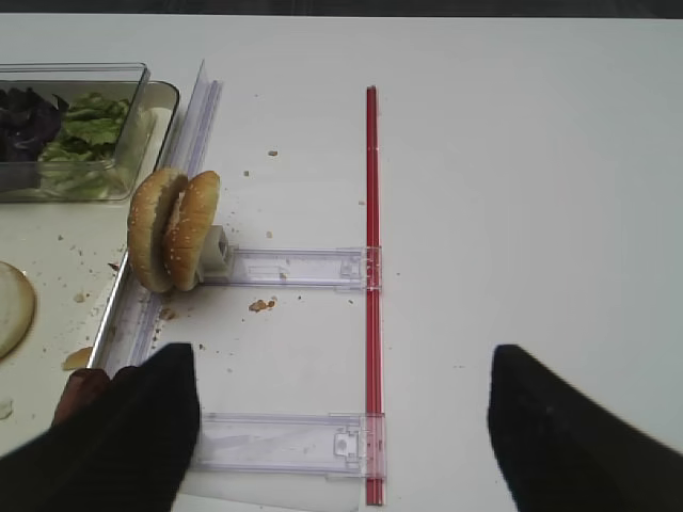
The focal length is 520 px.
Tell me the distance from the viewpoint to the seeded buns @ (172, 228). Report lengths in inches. Roughly 13.5 inches.
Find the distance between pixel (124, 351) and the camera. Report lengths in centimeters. Roughly 36.9 centimeters.
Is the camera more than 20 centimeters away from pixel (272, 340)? Yes.
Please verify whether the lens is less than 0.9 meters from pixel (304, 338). Yes.
